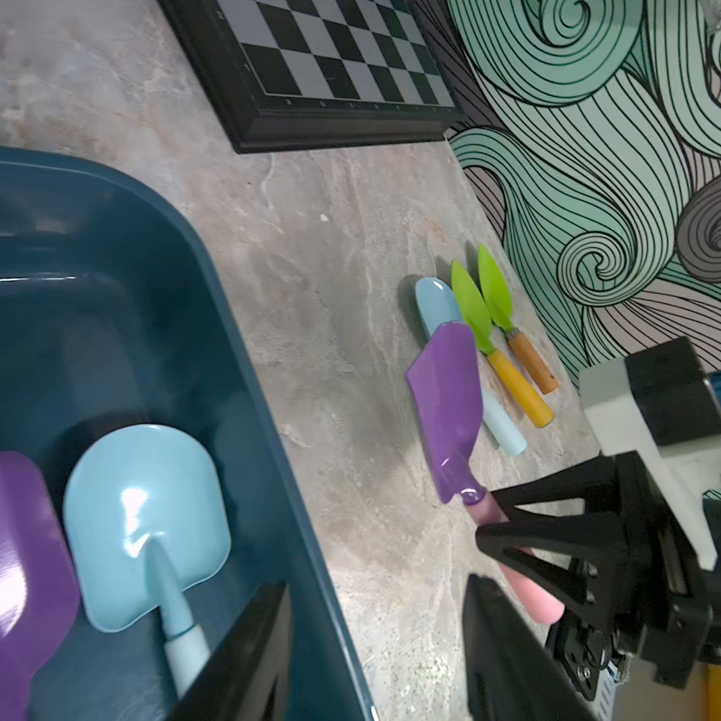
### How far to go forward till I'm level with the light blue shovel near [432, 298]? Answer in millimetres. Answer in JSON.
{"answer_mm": 330}

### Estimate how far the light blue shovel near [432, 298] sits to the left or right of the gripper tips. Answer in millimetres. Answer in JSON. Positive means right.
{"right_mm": 58}

